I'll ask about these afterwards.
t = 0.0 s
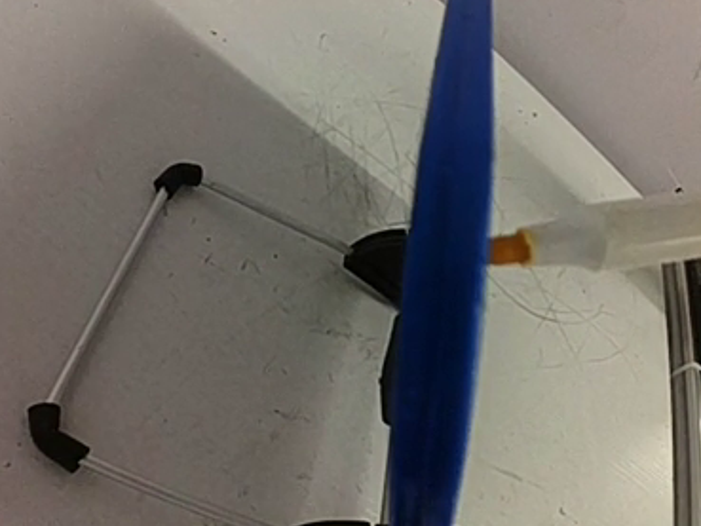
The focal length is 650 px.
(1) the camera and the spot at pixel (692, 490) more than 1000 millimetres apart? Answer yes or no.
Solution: No.
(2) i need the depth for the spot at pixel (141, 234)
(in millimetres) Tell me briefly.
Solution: It's about 274 millimetres away.
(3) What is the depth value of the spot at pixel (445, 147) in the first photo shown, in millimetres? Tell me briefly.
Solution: The spot at pixel (445, 147) in the first photo shown sits about 56 millimetres away.
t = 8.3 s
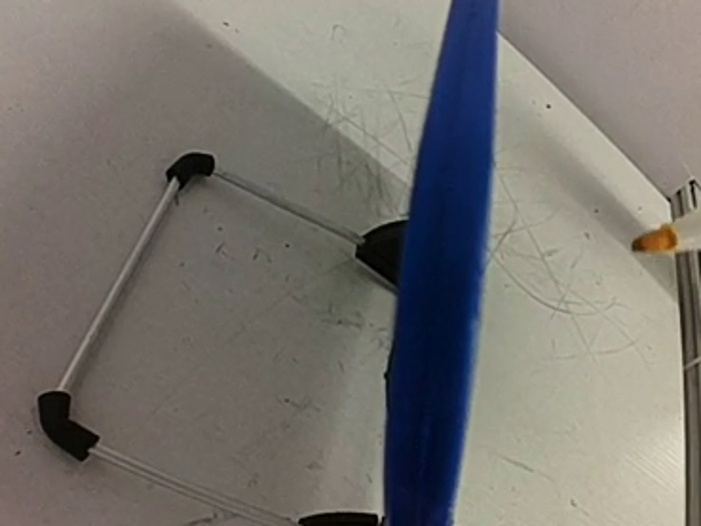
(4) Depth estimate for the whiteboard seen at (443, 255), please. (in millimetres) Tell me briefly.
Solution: Roughly 48 millimetres.
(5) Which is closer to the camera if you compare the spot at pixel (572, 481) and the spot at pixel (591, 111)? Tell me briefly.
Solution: The spot at pixel (572, 481) is the nearer one.
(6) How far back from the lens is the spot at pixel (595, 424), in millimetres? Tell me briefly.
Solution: 377 millimetres from the camera.
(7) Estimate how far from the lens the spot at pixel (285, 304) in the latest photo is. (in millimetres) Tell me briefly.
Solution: Depth: 296 millimetres.
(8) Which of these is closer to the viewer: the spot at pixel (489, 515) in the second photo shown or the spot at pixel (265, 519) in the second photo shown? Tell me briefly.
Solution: That would be the spot at pixel (265, 519) in the second photo shown.
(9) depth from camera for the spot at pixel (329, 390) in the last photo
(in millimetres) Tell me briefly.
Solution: It's 283 millimetres away.
